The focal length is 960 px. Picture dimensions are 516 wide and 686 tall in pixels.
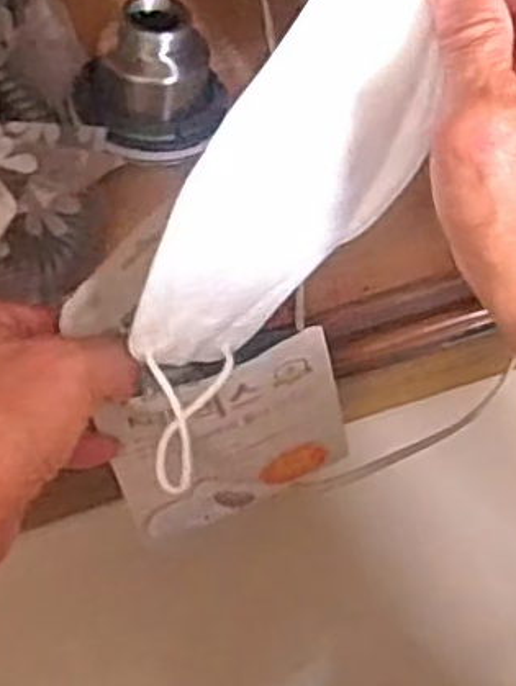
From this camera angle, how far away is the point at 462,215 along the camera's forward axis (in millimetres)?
285

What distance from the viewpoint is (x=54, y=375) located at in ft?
1.141

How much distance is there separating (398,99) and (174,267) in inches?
4.03

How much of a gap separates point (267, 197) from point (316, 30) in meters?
0.069

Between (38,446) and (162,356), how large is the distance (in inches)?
2.54

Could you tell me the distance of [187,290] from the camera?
1.199 ft

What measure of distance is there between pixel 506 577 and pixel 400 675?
39.0 centimetres

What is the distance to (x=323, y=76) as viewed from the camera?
0.990 feet

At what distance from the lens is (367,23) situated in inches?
11.64

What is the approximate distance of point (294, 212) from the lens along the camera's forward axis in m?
0.349

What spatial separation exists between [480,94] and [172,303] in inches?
5.79

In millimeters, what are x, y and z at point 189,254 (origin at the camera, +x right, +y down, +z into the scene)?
(-24, -33, 351)

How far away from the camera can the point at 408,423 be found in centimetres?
71.4

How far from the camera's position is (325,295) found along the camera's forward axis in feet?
2.007

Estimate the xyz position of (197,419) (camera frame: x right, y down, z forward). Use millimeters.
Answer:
(-24, 30, 414)

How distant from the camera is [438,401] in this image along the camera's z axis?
0.696 m

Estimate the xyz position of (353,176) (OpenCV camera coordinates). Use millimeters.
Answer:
(34, -60, 341)
